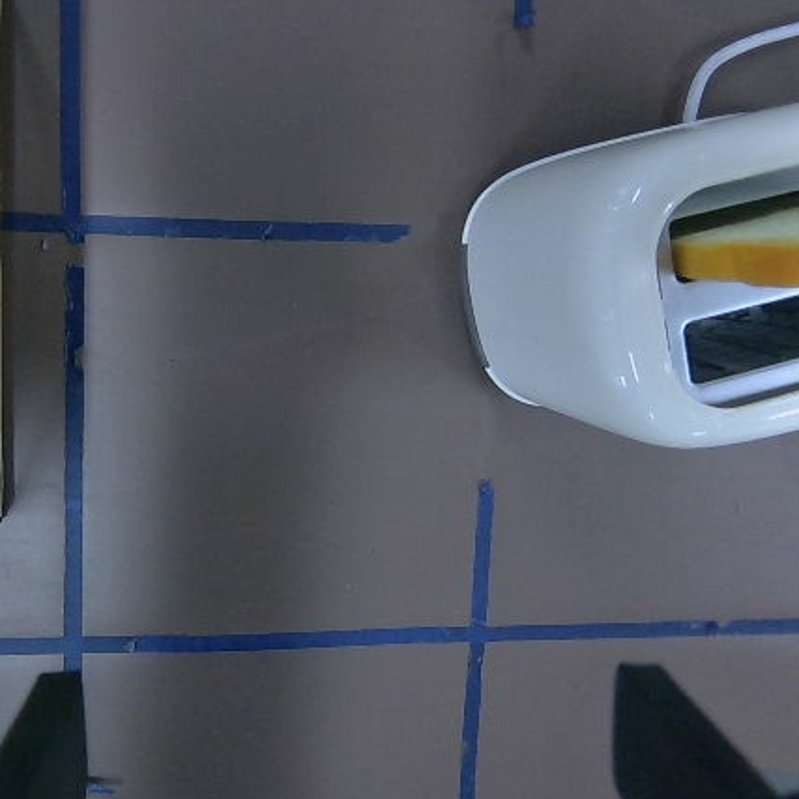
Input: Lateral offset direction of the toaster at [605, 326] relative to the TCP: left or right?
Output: right
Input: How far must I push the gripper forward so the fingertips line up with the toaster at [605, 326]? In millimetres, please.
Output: 189 millimetres
